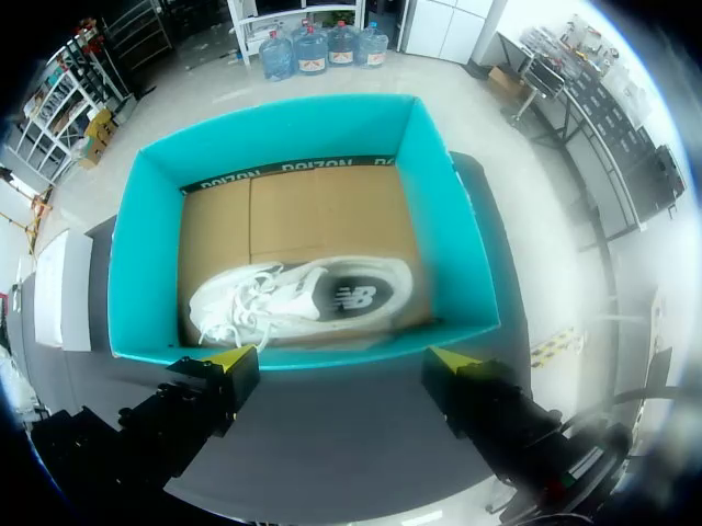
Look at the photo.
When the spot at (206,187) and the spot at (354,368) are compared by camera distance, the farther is the spot at (206,187).
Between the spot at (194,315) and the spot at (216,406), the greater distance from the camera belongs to the spot at (194,315).
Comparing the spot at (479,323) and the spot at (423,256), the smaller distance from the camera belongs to the spot at (479,323).
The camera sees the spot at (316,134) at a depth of 0.285 meters.
